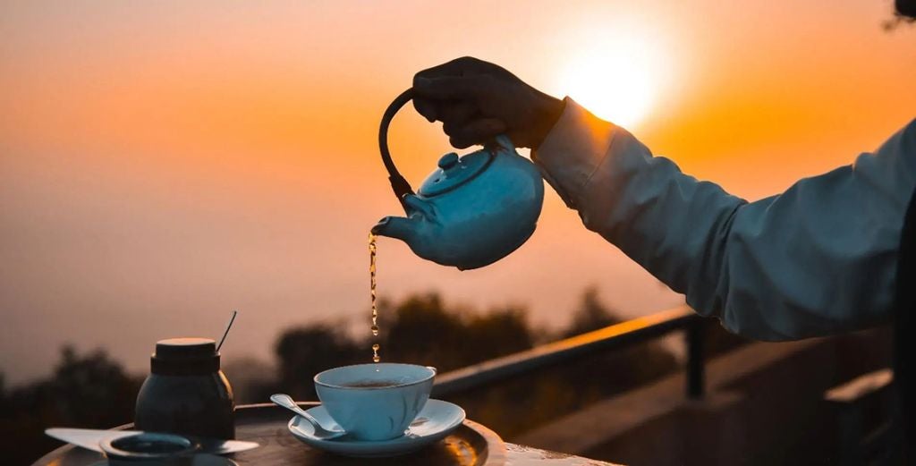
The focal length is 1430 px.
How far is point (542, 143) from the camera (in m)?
1.386
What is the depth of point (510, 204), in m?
1.237
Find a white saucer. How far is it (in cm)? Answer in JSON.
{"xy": [407, 443], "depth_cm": 121.7}
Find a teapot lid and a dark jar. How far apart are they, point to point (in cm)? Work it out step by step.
Teapot lid: at (455, 171), depth ≈ 125.2 cm
Dark jar: at (186, 391), depth ≈ 121.7 cm
Gap in the image plane ≈ 29.7 cm
Depth gap = 125.2 - 121.7 = 3.5 cm
Total distance = √(gap in the image plane² + depth gap²) = √(29.7² + 3.5²) = 29.9 cm
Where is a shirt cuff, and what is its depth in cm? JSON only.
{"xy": [573, 151], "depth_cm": 138.2}
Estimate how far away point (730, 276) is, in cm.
131.7
